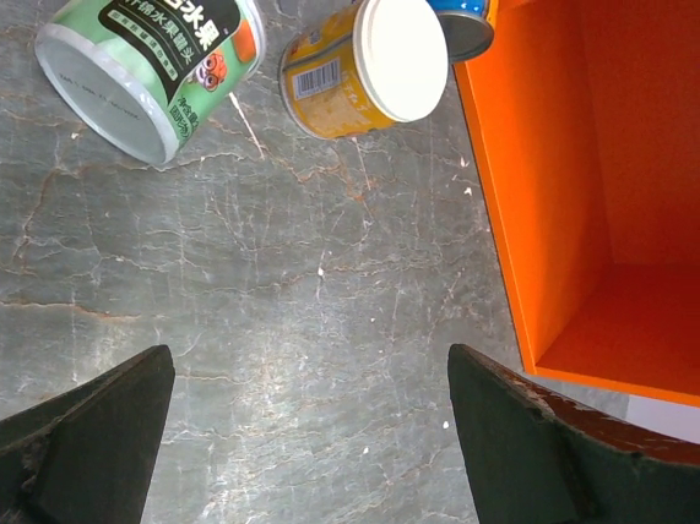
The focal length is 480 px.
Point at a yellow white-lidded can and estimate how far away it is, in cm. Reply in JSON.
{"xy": [354, 78], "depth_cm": 23.9}
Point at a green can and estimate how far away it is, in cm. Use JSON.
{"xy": [142, 67], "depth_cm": 17.0}
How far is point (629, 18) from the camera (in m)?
0.474
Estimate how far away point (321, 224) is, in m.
0.311
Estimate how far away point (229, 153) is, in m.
0.265
